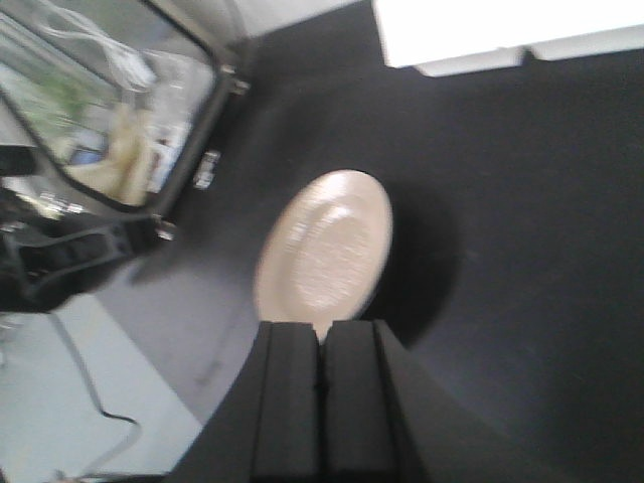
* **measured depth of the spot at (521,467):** 3 inches
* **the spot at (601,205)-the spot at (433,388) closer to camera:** The spot at (433,388)
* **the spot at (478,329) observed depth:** 17 inches
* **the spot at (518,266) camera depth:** 17 inches
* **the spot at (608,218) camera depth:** 16 inches
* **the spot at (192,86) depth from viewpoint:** 41 inches
